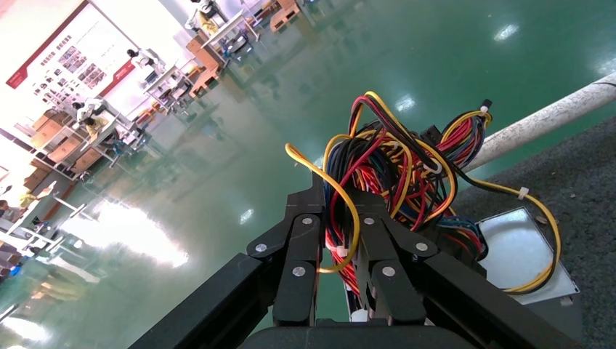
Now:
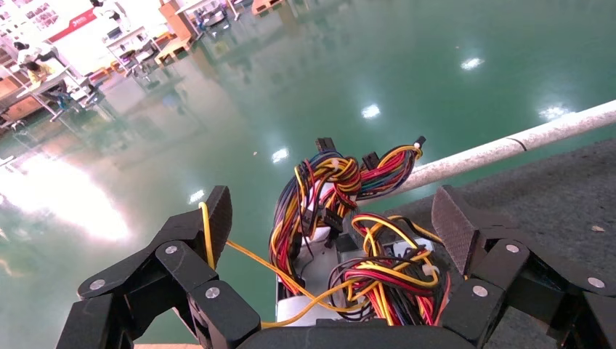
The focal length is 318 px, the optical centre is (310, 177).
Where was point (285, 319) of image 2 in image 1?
hidden
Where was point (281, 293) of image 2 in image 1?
[353, 303]
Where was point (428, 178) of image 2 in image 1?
[500, 149]
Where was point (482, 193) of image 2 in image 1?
[570, 156]
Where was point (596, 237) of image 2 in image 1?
out of view
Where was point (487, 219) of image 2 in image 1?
on the gripper
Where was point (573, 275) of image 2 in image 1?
on the gripper
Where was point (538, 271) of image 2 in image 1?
on the gripper
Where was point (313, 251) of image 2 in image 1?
hidden
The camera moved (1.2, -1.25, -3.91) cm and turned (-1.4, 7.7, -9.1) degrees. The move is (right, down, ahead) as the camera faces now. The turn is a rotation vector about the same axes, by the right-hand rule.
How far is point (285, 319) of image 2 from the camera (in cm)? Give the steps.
Match in image 1: hidden, so can't triangulate
Depth ≈ 29.3 cm
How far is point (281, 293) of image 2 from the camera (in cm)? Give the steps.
Match in image 1: (353, 303)
Lens distortion: small
Without the rotation = (353, 303) rotated by (1.4, -7.7, 9.1) degrees = (290, 295)
Disparity in x = 290 − 281 = 9 px, too small to triangulate
Depth ≈ 31.8 cm
